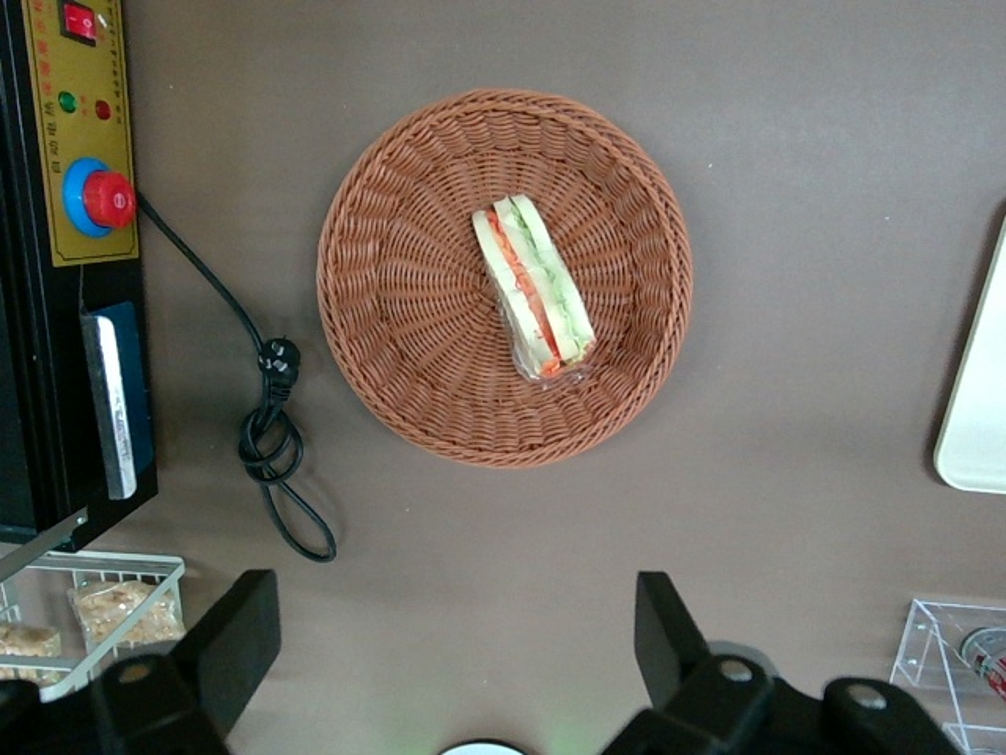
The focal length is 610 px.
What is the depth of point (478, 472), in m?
0.578
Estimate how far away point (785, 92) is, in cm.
47.2
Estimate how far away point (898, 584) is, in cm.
58.3
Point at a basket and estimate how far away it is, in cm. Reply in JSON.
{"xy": [395, 301], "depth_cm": 52.4}
